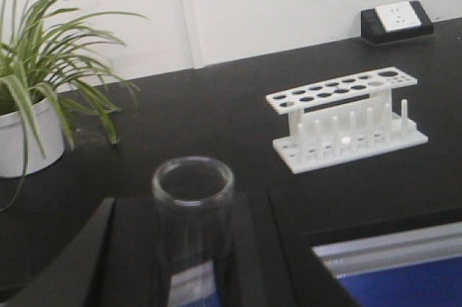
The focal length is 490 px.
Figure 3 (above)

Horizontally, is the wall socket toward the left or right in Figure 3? Right.
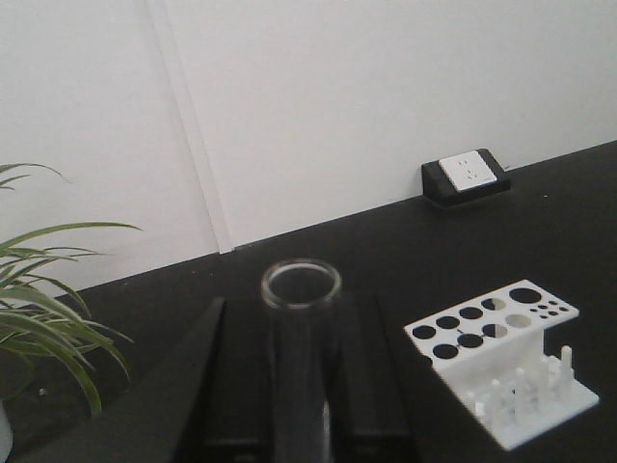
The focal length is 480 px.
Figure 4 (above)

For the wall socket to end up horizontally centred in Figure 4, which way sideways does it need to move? Left.
